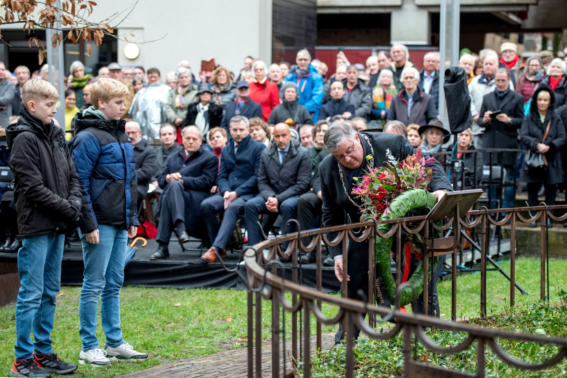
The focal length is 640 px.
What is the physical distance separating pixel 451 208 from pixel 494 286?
355 centimetres

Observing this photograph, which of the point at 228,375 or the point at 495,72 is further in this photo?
the point at 495,72

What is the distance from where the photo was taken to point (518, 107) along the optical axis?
10.2 m

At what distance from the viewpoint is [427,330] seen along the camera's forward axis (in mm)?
4758

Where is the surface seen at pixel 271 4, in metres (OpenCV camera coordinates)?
(-0.32, -4.77, 16.64)

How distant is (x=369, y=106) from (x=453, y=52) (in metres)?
2.23

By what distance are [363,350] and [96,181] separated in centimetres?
238

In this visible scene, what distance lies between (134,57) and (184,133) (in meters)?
8.55

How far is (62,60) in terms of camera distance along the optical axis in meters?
9.30

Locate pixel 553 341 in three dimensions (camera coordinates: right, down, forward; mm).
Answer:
(896, 506, 2135)

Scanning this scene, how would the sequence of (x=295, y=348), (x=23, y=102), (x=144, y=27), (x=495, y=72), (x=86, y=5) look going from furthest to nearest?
(x=144, y=27), (x=495, y=72), (x=86, y=5), (x=23, y=102), (x=295, y=348)

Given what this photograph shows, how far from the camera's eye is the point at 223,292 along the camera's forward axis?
7641 mm

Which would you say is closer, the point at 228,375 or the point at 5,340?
the point at 228,375

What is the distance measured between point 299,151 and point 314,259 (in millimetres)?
1411

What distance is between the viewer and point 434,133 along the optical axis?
8.62 meters

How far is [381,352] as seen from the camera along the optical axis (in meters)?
4.12

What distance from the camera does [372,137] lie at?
509 cm

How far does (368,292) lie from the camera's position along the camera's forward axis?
4.99 m

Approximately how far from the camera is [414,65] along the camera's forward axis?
15414 millimetres

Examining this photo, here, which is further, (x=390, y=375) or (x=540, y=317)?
(x=540, y=317)

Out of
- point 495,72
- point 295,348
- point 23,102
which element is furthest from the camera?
point 495,72

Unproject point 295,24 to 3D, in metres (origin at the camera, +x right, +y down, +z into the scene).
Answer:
(0.32, -4.50, 17.53)

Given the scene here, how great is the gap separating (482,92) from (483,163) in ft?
4.80
